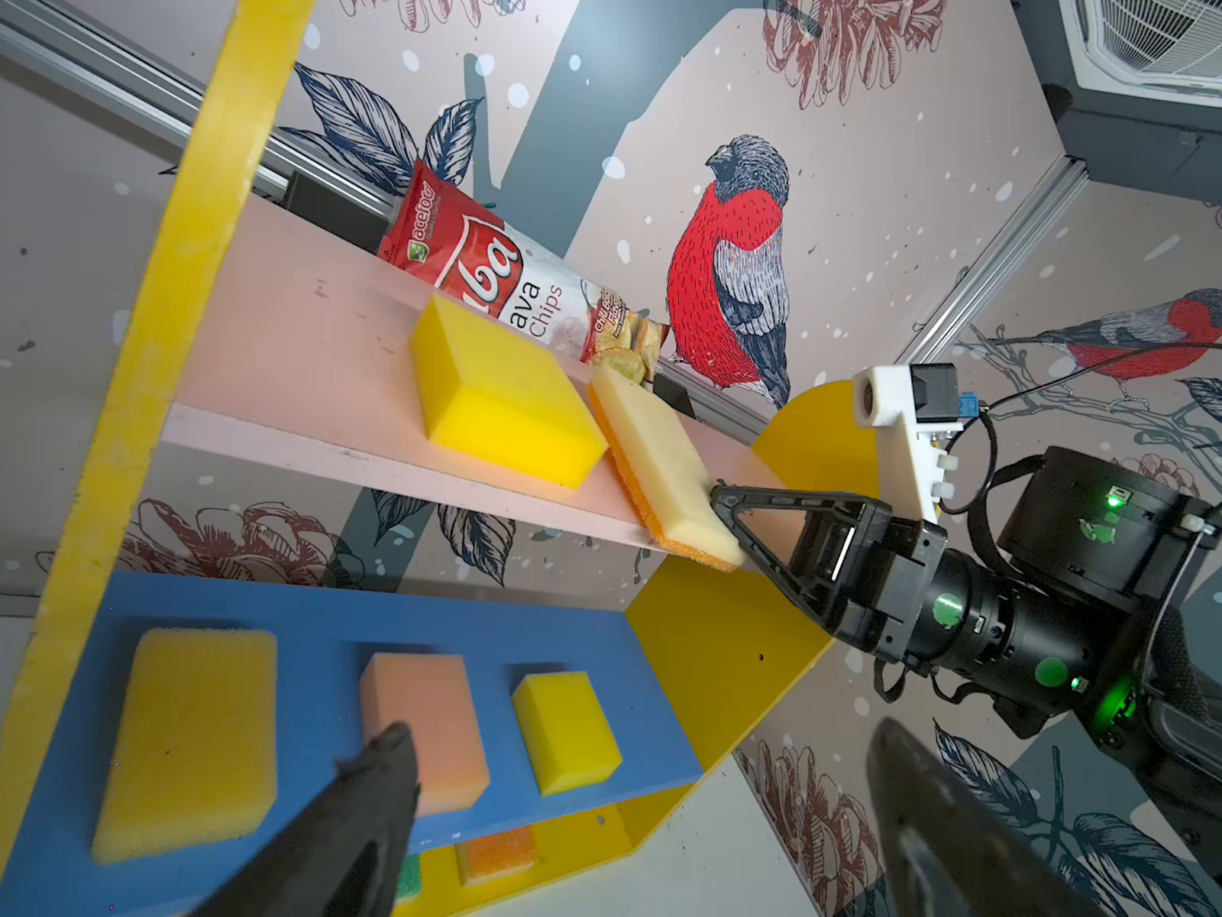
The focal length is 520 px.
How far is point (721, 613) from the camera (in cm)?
57.1
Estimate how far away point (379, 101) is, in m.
0.391
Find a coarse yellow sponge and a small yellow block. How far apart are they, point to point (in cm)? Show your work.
Coarse yellow sponge: pixel (192, 775), depth ~ 27.2 cm
Small yellow block: pixel (558, 711), depth ~ 44.5 cm
Gap in the image plane ~ 17.4 cm
Depth gap = 44.5 - 27.2 = 17.3 cm
Straight-line distance = sqrt(gap in the image plane**2 + depth gap**2) = sqrt(17.4**2 + 17.3**2) = 24.5 cm
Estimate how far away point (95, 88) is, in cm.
29.1
